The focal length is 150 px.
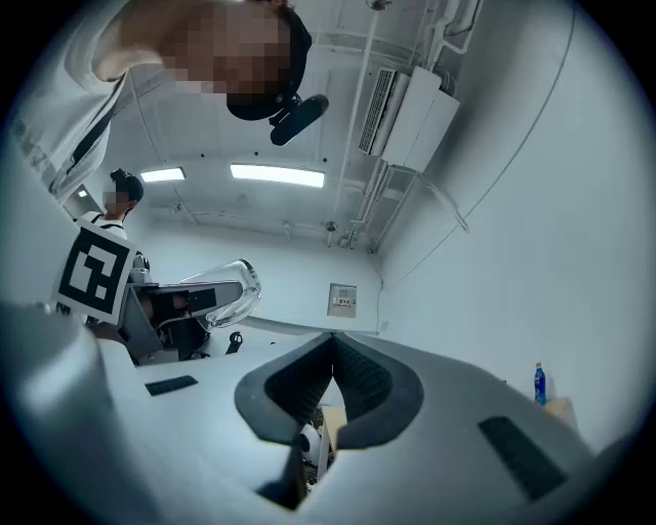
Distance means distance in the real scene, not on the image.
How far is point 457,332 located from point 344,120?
2.46m

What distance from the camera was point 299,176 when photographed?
5.416ft

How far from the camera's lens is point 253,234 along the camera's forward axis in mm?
2837

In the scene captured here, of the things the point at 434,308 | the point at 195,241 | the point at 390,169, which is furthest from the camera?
the point at 195,241

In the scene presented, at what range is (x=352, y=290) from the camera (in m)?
2.52

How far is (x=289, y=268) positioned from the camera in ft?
8.49

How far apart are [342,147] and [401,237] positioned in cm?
150.5

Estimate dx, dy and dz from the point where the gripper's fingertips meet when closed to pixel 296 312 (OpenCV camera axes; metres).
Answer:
(-0.516, 0.744, 2.127)

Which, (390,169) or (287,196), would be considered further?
(287,196)

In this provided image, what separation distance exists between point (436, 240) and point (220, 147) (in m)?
3.13

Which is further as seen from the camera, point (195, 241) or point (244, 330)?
point (195, 241)

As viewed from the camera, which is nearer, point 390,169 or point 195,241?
point 390,169

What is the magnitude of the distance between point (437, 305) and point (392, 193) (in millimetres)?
1591

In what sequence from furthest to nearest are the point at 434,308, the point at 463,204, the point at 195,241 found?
1. the point at 195,241
2. the point at 434,308
3. the point at 463,204

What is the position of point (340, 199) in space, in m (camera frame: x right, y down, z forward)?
(0.143, -0.928, 2.329)

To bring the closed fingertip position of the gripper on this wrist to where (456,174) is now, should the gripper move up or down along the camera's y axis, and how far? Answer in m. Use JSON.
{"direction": "up", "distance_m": 0.863}

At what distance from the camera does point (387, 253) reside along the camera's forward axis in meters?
2.58

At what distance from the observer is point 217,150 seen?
5.819 feet

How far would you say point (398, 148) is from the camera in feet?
4.19

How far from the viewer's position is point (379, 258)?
2.88 metres

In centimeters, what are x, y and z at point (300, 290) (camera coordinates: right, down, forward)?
(-48.9, 50.2, 241.5)

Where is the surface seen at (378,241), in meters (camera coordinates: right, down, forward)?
(0.844, -0.316, 2.714)

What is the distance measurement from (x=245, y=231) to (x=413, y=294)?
10.089ft

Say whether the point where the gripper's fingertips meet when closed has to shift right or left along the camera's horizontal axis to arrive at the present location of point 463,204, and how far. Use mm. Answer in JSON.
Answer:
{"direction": "right", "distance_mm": 1160}

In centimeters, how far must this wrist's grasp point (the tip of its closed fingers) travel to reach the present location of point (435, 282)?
162.7

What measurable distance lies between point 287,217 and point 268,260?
2.714ft

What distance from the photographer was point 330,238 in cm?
275.0
